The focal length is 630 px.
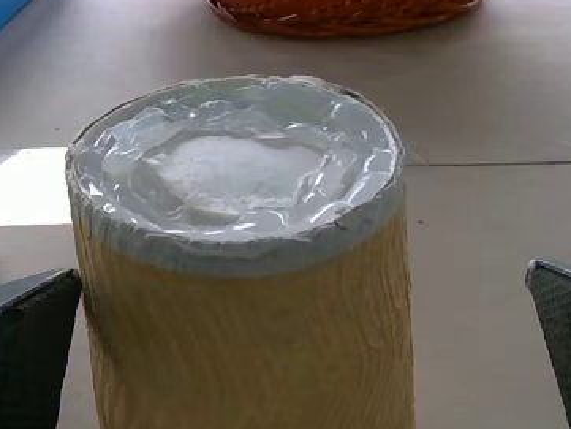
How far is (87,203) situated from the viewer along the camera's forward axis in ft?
0.272

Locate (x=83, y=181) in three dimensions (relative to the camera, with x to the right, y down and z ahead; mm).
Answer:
(-29, -5, 87)

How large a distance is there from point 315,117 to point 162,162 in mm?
27

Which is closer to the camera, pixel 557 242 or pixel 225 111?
pixel 225 111

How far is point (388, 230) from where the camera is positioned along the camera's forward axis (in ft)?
0.312

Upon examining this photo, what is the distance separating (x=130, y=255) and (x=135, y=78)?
24.9 centimetres

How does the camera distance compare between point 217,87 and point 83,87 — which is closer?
point 217,87

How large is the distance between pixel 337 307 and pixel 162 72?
25.5 centimetres

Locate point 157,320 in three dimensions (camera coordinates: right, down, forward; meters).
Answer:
(-0.018, 0.015, 0.088)

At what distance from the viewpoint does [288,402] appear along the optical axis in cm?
9.1

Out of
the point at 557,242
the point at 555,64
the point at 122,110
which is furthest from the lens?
the point at 555,64

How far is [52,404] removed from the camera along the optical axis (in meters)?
0.085

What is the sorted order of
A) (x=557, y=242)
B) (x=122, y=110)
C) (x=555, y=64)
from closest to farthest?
(x=122, y=110)
(x=557, y=242)
(x=555, y=64)

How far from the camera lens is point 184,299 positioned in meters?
0.085

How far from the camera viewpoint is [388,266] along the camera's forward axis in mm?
97

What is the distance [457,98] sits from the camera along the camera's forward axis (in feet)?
0.907

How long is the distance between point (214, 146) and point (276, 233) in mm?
21

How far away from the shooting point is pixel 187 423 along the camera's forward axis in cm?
9.3

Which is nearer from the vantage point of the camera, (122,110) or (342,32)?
(122,110)

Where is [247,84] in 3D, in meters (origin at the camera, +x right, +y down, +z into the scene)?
(-0.007, -0.024, 0.113)

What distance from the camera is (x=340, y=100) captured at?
0.108 metres

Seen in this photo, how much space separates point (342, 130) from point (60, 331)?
0.053m

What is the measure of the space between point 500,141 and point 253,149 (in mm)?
172
